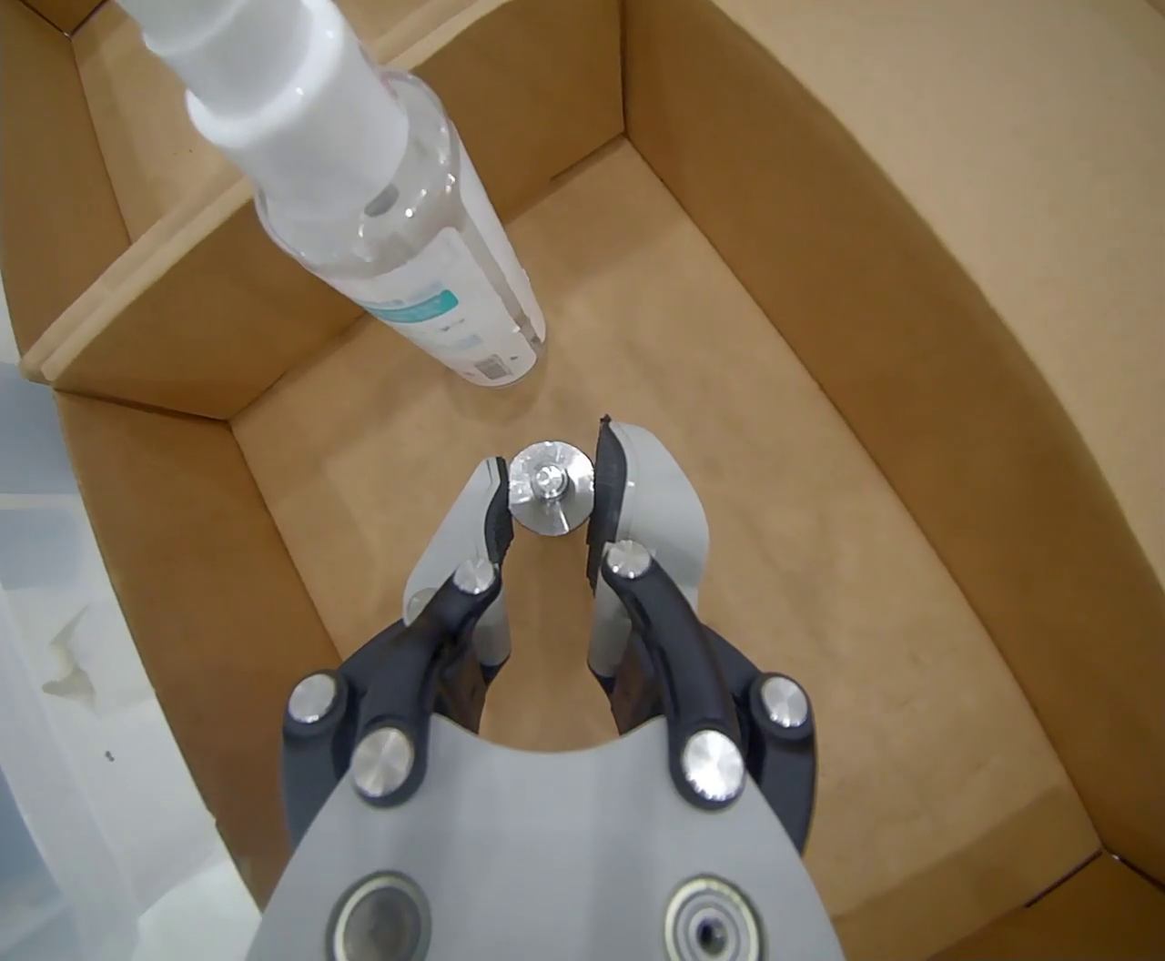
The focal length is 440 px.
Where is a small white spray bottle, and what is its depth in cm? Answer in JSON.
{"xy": [369, 191], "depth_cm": 7.0}
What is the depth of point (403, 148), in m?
0.070
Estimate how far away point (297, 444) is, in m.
0.177
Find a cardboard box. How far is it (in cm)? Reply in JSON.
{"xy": [851, 248], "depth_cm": 10.4}
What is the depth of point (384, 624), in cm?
16.4
